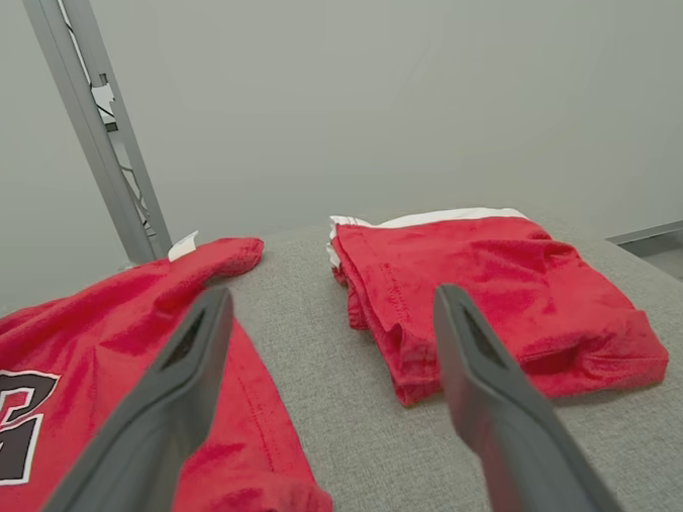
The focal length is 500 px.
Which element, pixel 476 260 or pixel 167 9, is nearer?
pixel 476 260

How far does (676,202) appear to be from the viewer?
3.032 ft

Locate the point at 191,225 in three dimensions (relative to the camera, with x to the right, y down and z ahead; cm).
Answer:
(-22.1, -4.4, 72.1)

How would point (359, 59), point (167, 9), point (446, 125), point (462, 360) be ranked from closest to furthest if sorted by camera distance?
point (462, 360) < point (167, 9) < point (359, 59) < point (446, 125)

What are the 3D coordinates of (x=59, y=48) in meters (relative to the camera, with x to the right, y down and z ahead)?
(-0.344, -0.251, 0.570)

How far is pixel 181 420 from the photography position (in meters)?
0.081

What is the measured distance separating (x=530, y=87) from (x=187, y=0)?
0.507 m

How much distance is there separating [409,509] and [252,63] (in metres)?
0.576

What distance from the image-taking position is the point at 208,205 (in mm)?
714

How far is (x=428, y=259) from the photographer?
280 millimetres

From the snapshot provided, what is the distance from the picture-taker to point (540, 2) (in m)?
0.687

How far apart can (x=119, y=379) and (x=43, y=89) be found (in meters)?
0.484

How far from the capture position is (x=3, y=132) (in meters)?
0.591

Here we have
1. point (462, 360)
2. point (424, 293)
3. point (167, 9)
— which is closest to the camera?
point (462, 360)

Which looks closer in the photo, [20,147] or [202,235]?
[20,147]

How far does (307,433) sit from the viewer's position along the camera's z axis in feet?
0.802

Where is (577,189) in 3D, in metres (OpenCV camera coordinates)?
(0.400, -0.114, 0.857)

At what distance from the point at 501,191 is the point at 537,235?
1.704 ft

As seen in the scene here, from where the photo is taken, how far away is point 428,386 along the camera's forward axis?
25.1 cm

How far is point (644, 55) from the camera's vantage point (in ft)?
2.501

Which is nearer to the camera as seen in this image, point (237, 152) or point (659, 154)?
point (237, 152)

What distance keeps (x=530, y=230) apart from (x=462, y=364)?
0.268 meters

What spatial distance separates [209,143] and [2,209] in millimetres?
283
